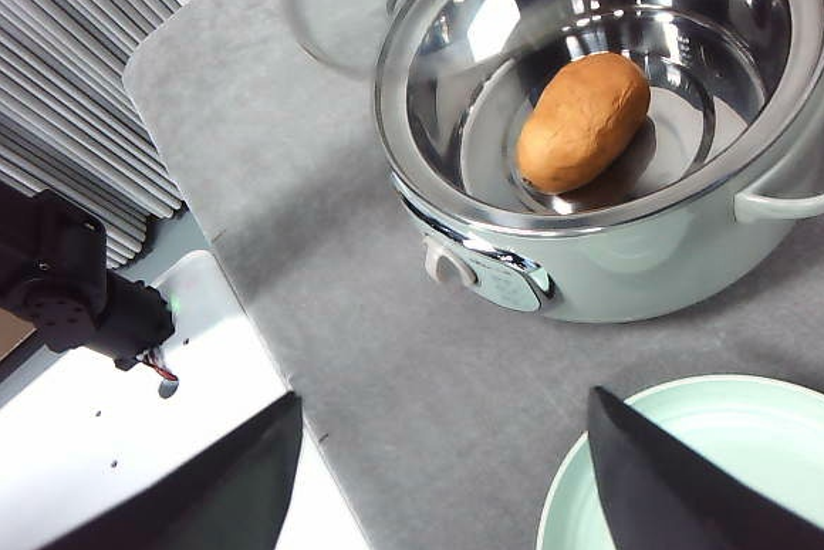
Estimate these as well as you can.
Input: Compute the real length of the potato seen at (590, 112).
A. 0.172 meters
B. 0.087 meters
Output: B.
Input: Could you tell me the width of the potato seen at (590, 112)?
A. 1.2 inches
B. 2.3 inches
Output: B.
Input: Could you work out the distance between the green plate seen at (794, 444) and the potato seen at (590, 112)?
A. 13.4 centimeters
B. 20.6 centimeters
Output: B.
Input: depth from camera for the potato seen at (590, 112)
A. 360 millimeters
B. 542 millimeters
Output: A.
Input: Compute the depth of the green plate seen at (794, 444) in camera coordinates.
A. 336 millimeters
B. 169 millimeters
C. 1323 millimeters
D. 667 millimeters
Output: A.
